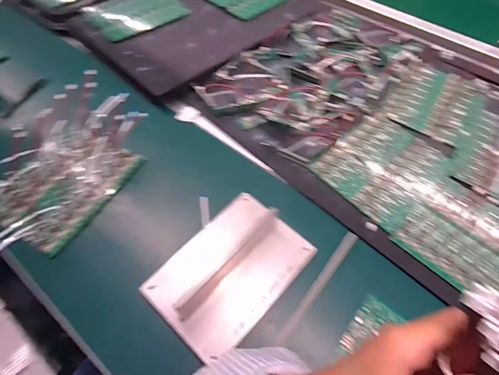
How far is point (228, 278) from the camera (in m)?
0.433
